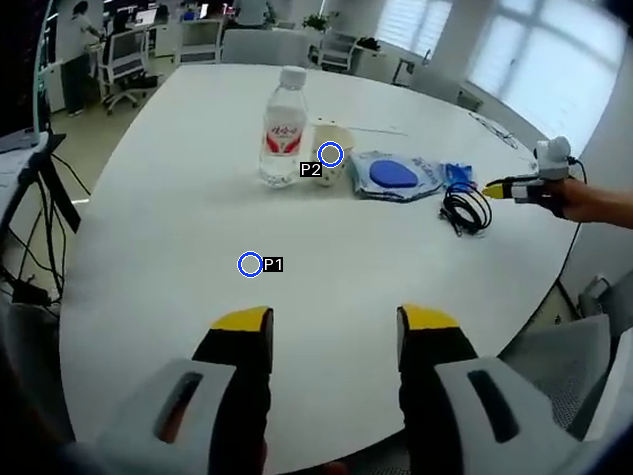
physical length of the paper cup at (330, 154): 3.9 inches.
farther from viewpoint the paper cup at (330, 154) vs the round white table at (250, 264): The paper cup.
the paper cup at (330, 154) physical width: 2.0 inches.
